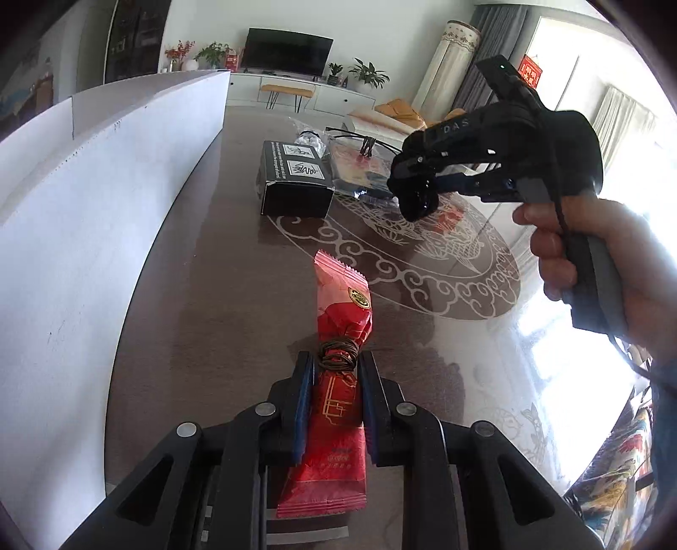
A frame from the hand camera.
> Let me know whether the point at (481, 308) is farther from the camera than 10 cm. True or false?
True
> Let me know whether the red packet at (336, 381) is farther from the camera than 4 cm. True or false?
True
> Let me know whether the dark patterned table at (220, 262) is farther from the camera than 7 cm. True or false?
True
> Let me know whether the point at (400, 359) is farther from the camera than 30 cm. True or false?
False
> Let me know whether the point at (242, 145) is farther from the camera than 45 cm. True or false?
False
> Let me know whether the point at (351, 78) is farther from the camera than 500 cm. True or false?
False
